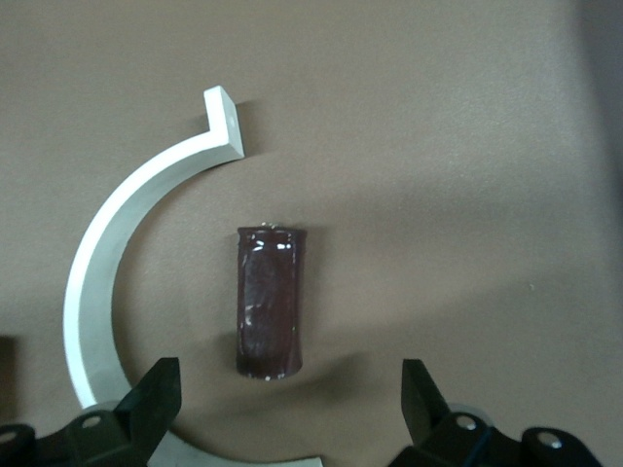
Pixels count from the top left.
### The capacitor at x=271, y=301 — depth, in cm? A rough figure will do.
16 centimetres.

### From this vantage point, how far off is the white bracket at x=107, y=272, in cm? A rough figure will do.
17 centimetres.

